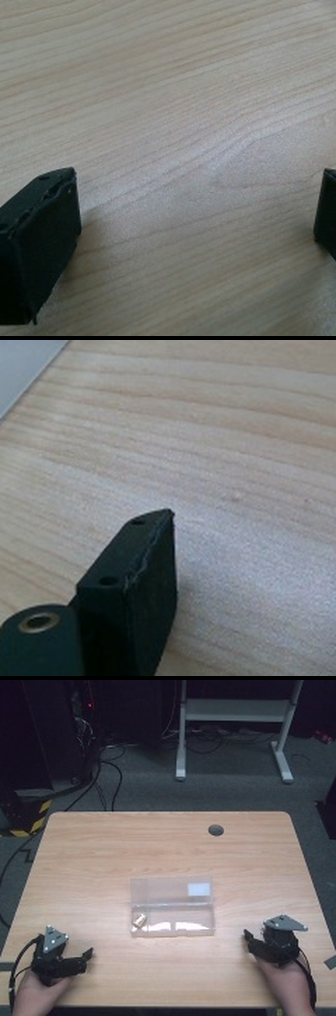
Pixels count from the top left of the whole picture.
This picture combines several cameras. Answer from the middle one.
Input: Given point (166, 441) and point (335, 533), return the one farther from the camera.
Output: point (166, 441)
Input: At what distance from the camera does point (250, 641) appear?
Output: 98 mm
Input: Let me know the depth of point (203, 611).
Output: 104 mm
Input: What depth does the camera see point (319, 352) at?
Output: 148 mm
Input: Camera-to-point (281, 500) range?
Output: 117 mm
